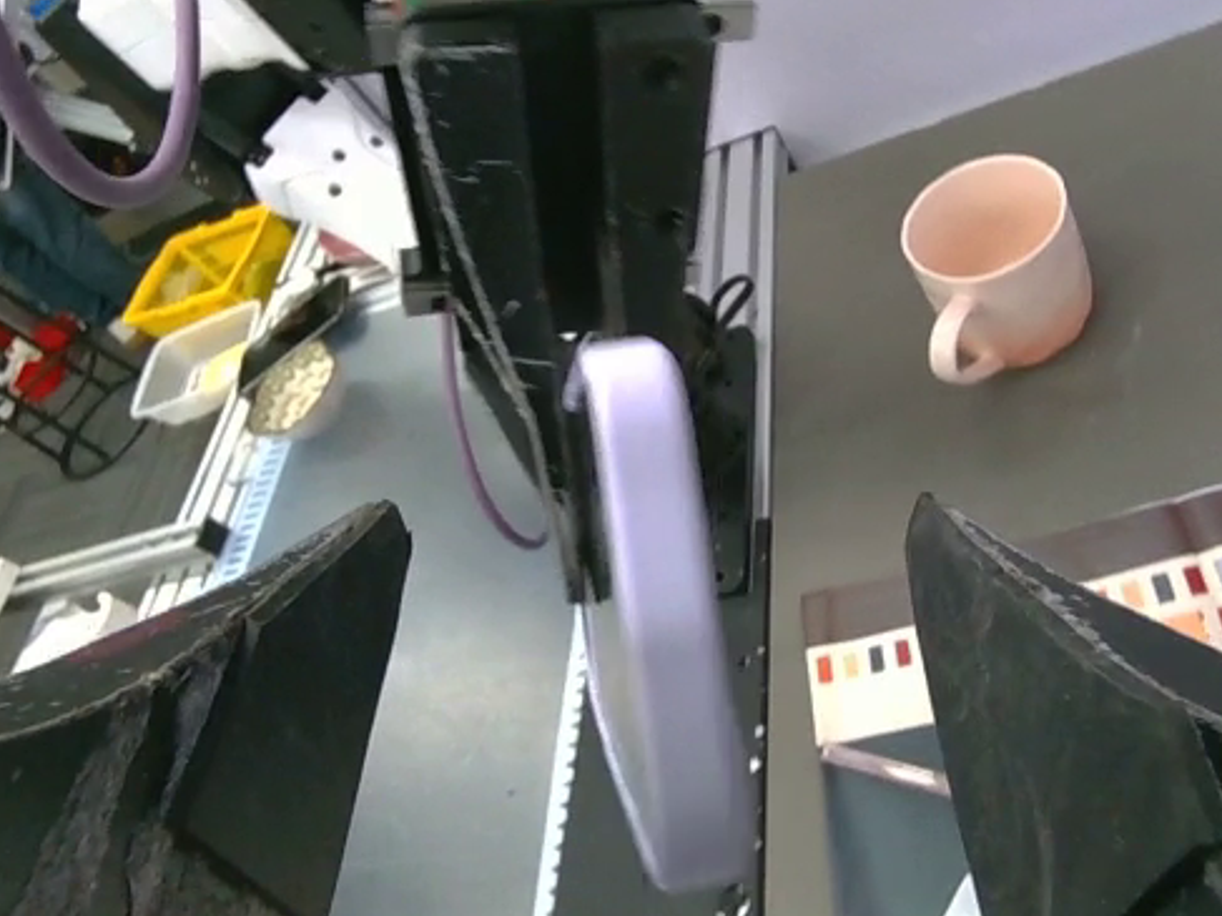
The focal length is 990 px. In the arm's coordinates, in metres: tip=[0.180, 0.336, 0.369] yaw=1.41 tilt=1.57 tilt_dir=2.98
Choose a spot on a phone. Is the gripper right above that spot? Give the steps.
Phone: pixel (658, 611)
Where the gripper would land: (657, 523)
Error right in the image ≈ 0.008 m
Error up in the image ≈ -0.022 m
Image right, in the arm's axes = (cos(yaw), sin(yaw)) = (cos(1.41), sin(1.41)) = (0.160, 0.987)
Image up, in the arm's axes = (-sin(yaw), cos(yaw)) = (-0.987, 0.160)
Move = error right × image right + error up × image up = 0.008 × (0.160, 0.987) + (-0.022) × (-0.987, 0.160) = (0.023, 0.004) m
Goal = tip + move = (0.180, 0.336) + (0.023, 0.004) = (0.203, 0.340) m
Distance to move = √(0.023² + 0.004²) = 0.023 m
Lined up (within 0.02 m)? 0.023 ≥ 0.02, so no
